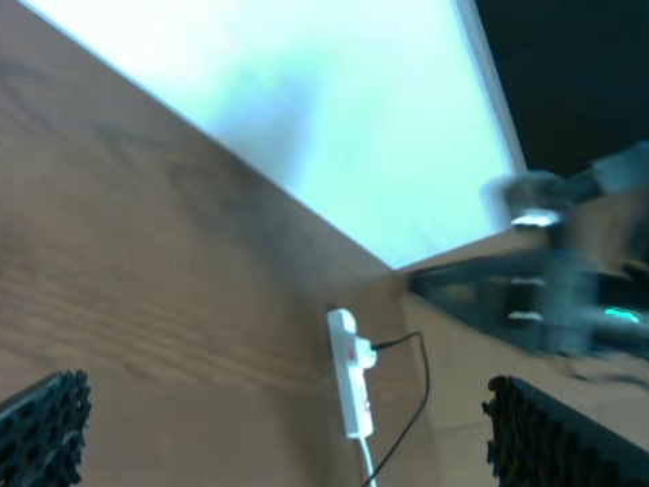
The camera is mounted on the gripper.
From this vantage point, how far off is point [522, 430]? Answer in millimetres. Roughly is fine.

85 millimeters

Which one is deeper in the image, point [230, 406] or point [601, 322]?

Point [230, 406]

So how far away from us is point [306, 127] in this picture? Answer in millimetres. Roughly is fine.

657 millimeters

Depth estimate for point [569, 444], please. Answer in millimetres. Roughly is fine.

71 millimeters

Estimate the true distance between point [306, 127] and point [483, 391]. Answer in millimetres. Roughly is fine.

756 millimeters

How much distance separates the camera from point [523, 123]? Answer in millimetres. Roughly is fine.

782 millimeters

